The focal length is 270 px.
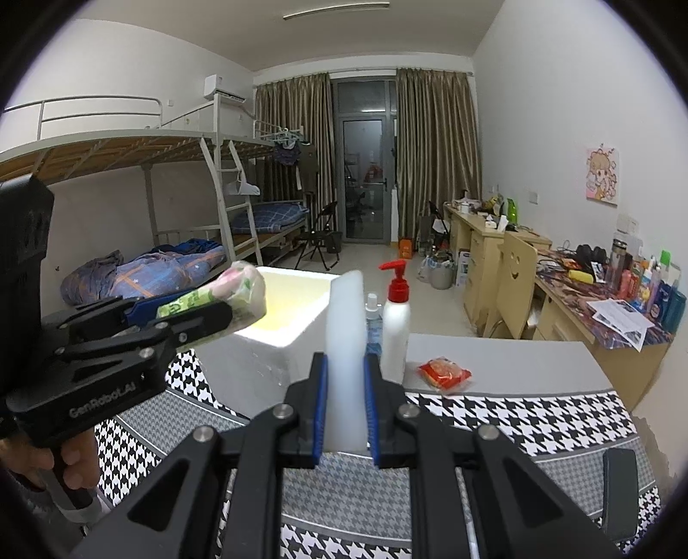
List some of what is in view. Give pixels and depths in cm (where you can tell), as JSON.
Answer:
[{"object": "houndstooth cloth", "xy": [516, 422], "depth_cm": 29.1}, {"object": "pack", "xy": [241, 288], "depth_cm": 15.2}, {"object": "small spray bottle", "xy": [373, 318]}, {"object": "black phone", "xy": [619, 490]}, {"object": "red-capped pump bottle", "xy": [396, 323], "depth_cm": 32.9}, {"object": "red snack packet", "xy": [445, 374], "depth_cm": 37.4}]

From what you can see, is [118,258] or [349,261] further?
[349,261]

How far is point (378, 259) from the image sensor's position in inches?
132.47

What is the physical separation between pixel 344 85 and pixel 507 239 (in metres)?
3.58

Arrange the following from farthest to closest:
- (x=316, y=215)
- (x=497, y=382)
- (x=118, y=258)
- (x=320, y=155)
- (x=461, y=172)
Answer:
1. (x=316, y=215)
2. (x=320, y=155)
3. (x=461, y=172)
4. (x=118, y=258)
5. (x=497, y=382)

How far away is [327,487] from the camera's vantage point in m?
0.24

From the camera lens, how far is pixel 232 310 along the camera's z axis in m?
0.15

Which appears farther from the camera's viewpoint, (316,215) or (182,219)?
(316,215)

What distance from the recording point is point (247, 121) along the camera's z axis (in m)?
3.26

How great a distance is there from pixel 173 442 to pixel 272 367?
22.0cm

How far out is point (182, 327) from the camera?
0.12 m

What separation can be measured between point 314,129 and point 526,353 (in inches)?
152.22

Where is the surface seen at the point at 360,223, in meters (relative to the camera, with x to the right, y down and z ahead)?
(0.252, -1.067, 3.961)

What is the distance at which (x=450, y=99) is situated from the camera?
8.885 ft

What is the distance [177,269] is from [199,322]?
4.815ft

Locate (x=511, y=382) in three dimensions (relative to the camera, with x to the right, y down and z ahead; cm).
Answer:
(28.4, 15.3, 36.5)

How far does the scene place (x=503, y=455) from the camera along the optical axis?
52 millimetres

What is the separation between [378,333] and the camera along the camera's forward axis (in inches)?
16.46
